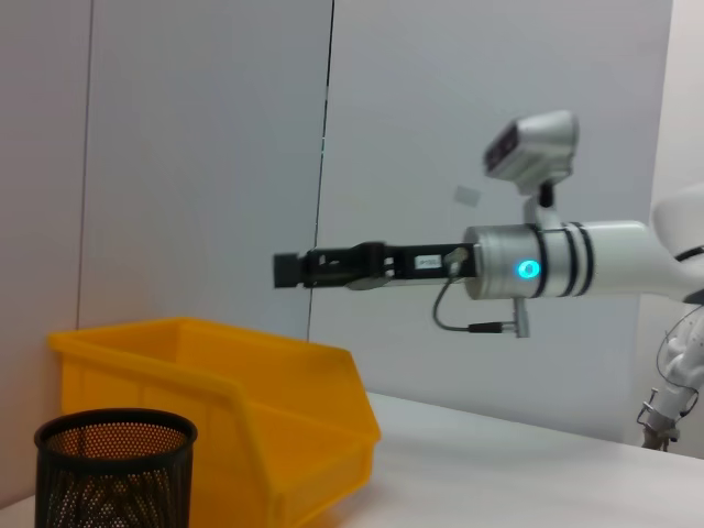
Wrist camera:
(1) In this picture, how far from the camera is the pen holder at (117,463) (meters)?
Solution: It's roughly 0.326 meters from the lens.
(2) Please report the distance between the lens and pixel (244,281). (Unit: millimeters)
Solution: 756 millimeters from the camera.
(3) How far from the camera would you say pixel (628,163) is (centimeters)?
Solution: It's roughly 76.3 centimeters from the lens.
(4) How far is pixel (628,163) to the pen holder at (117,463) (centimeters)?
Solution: About 64.8 centimeters, straight-line.
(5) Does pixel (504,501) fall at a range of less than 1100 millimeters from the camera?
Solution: yes
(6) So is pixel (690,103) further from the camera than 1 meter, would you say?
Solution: yes
